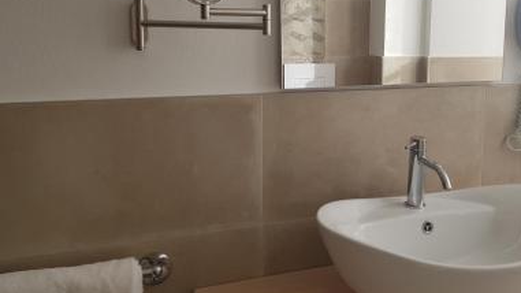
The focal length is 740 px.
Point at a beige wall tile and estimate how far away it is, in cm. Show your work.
Position in the image: (363, 144)
Edge pixels: (264, 163), (480, 119)
Size in pixels = √((480 − 264)² + (163 − 119)²) = 220 px
Real size ≈ 53.6 cm
Distance = focal length × real size / size in pixels = 740 × 53.6 / 220 = 180.3 cm
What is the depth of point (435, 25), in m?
1.896
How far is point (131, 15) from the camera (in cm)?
156.7
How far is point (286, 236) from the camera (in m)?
1.754
